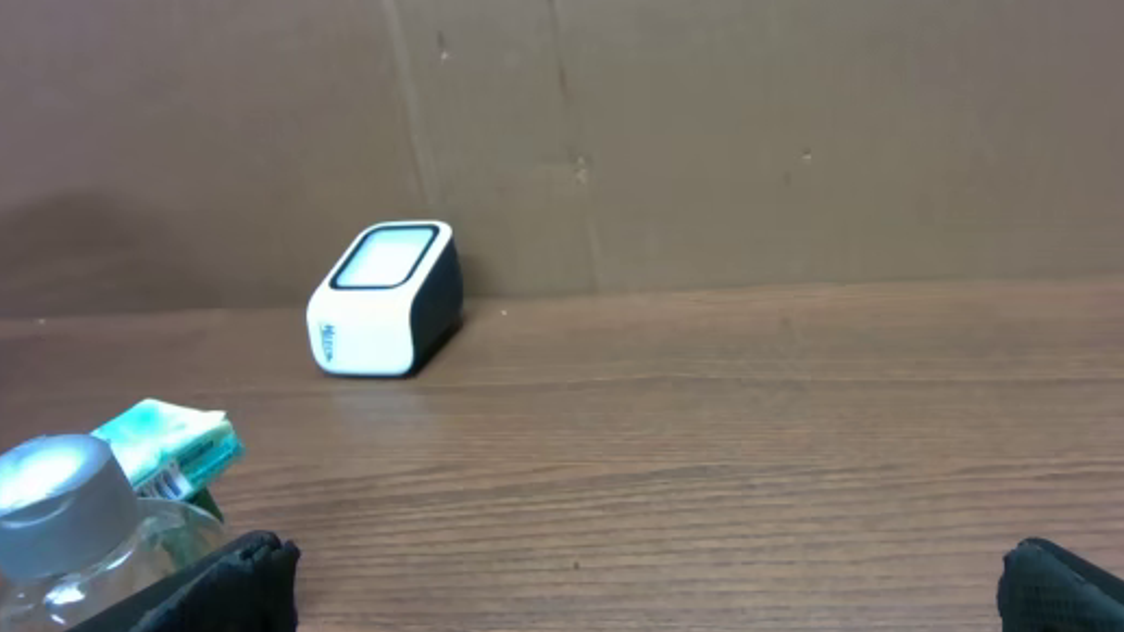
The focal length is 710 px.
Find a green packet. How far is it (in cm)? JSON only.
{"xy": [177, 446], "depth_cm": 28.2}
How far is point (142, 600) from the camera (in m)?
0.07
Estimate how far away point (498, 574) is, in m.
0.35
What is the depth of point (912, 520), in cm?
35.5
